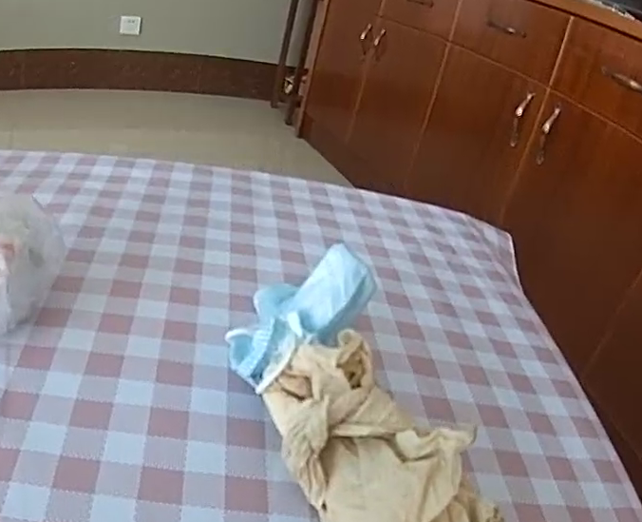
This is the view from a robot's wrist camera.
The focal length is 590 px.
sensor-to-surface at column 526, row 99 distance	3.9 feet
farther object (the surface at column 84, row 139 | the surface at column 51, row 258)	The surface at column 84, row 139
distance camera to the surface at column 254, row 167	6.0 feet
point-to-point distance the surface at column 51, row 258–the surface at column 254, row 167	5.3 feet
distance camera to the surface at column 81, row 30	7.3 feet
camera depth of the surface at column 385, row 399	0.6 feet
